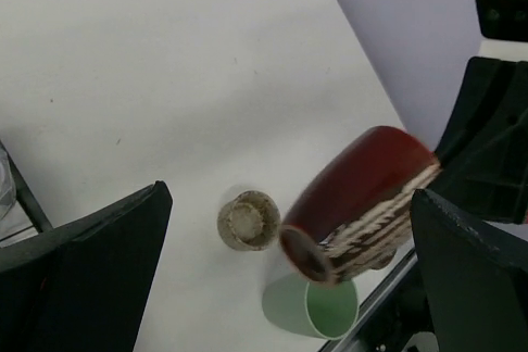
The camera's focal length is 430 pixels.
Towing the dark red-brown glazed cup near 347,224 and the pale green tumbler near 303,308 away from the lens together, is the pale green tumbler near 303,308 the trailing one?
A) yes
B) no

B

A rangefinder aimed at the pale green tumbler near 303,308 accidentally measured the dark red-brown glazed cup near 347,224 instead. Is the resulting reading for the pale green tumbler near 303,308 too high or too low?
A) too low
B) too high

A

Ignoring the half of the frame that the dark red-brown glazed cup near 347,224 is missing from, which half remains to look at, left or right?
A) left
B) right

B

